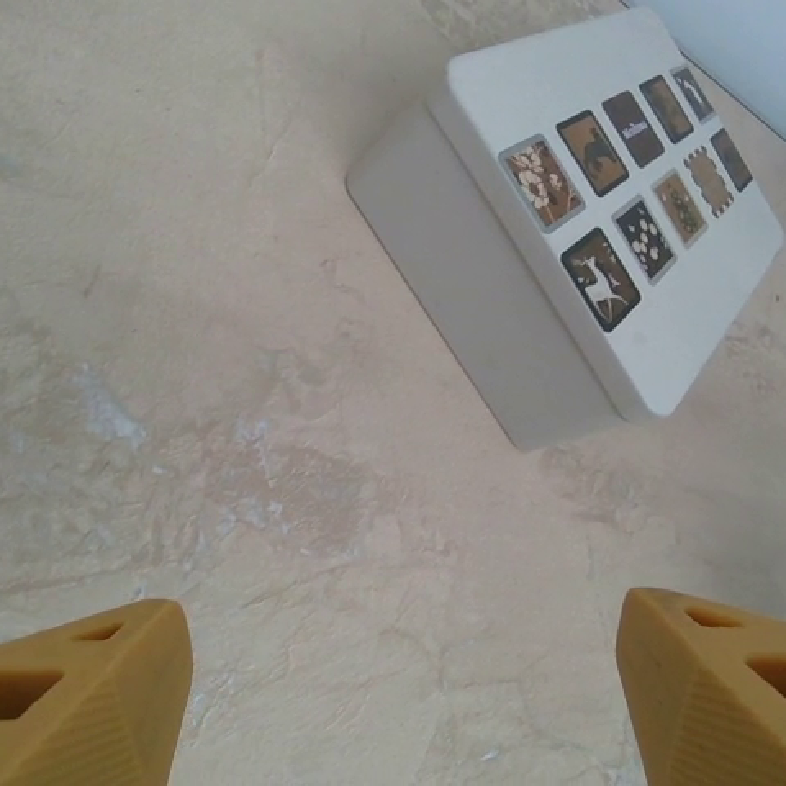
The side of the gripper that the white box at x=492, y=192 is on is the right.
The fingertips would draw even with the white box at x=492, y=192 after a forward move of 20.6cm.
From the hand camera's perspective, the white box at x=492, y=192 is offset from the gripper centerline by 2.9cm up.
